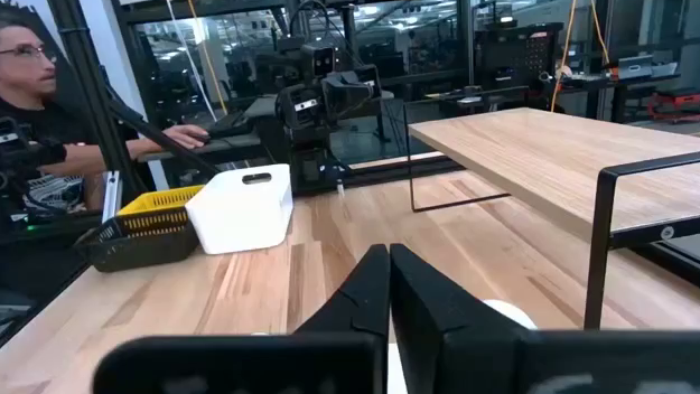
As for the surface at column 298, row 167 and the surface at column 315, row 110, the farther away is the surface at column 298, row 167.
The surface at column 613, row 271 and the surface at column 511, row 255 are 4.2 inches apart.
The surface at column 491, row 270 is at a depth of 17.0 inches.
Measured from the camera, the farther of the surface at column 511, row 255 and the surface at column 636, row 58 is the surface at column 636, row 58.
